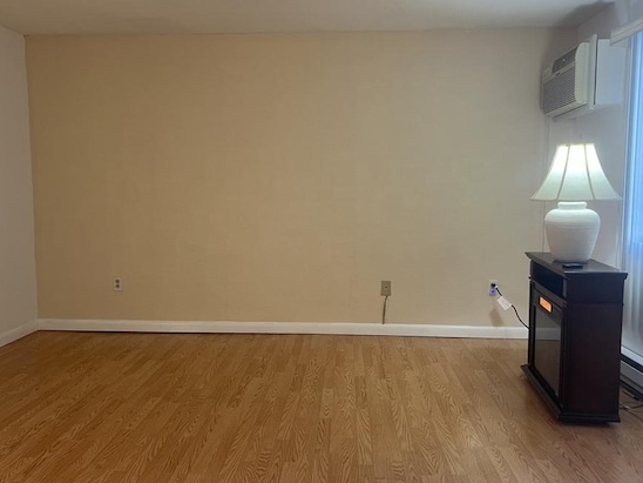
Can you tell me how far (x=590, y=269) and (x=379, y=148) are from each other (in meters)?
1.81

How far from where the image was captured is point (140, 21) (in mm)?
3506

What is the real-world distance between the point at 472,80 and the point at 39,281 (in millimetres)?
3704

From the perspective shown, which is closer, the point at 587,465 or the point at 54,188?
the point at 587,465

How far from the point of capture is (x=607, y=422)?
95.0 inches

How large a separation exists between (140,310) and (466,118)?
9.62 ft

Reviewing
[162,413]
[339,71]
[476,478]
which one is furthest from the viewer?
[339,71]

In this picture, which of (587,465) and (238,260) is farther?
(238,260)

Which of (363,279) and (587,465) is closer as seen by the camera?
(587,465)

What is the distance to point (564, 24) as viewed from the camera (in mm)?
3558

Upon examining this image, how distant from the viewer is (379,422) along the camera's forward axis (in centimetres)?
244

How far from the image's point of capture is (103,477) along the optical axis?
1962 mm

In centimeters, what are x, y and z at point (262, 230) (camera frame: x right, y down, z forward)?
(-46, -8, 389)

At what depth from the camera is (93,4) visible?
3.17 meters

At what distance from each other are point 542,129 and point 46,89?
3.78m

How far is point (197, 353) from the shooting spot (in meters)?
3.49

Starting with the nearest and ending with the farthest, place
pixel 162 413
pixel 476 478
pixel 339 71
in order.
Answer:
pixel 476 478
pixel 162 413
pixel 339 71

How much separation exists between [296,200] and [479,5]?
5.93 ft

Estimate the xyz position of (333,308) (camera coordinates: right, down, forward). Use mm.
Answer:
(96, 522, 3901)

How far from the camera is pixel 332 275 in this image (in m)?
3.88

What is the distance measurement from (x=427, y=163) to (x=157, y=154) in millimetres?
2071

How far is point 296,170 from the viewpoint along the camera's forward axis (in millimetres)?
3841

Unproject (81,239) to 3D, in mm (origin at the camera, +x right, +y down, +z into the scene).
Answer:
(-1900, -18, 3964)
